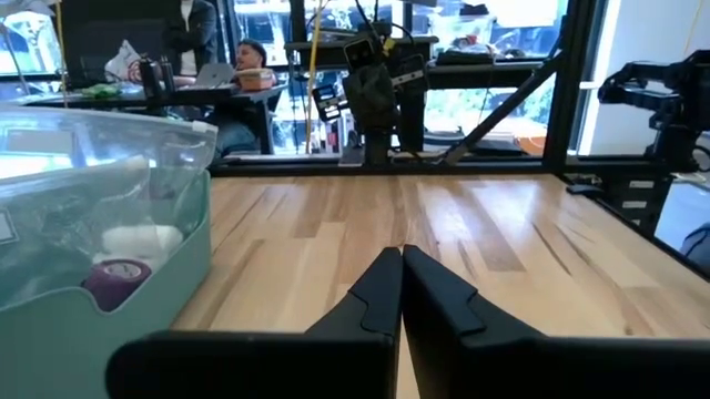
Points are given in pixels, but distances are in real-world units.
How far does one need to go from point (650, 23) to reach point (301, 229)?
2785mm

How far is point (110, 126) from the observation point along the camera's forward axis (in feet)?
1.262

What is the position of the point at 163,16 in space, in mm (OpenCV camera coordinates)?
(-1644, -1581, 3002)

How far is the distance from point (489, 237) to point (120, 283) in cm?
41.5

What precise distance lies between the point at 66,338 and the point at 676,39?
3072 mm

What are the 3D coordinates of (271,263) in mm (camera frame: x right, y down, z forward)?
(-102, 70, 419)

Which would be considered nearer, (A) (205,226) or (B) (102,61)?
(A) (205,226)

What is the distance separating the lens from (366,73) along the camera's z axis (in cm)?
55.1

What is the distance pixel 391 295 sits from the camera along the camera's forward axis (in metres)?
0.073

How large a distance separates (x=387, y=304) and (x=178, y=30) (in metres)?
3.632

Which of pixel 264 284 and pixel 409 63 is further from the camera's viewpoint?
pixel 409 63

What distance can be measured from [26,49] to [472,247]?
4089mm

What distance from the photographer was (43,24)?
294.9 centimetres

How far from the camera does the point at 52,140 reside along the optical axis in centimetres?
36.5

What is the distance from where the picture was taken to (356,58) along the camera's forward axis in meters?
0.557

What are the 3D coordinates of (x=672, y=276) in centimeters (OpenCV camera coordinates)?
(32.6, 7.6, 36.8)

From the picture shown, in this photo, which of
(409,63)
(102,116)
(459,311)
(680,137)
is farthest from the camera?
(680,137)

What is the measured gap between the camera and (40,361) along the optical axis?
8.66 inches

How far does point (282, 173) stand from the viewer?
75.2cm

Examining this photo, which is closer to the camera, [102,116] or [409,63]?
[102,116]

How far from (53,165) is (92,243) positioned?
0.095 meters

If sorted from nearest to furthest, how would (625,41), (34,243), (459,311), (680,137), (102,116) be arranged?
(459,311)
(34,243)
(102,116)
(680,137)
(625,41)

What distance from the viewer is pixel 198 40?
112.87 inches
